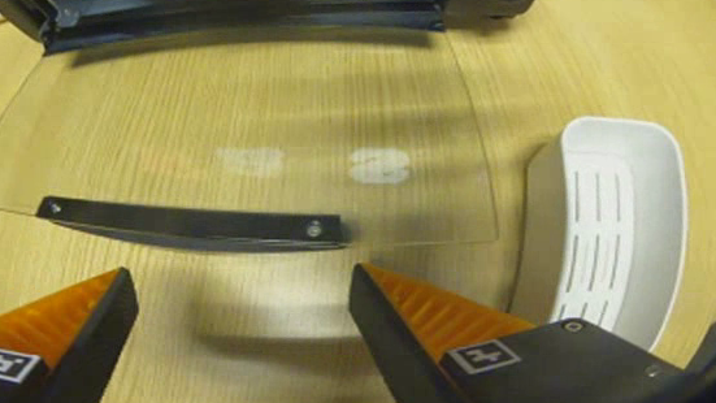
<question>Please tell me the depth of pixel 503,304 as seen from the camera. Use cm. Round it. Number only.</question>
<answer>19</answer>
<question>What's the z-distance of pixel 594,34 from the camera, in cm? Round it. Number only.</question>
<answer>25</answer>
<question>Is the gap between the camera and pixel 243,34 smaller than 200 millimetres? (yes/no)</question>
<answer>no</answer>
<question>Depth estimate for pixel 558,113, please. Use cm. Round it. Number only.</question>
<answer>23</answer>
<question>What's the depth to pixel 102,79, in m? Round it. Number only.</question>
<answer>0.25</answer>
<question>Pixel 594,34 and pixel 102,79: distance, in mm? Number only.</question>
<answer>358</answer>
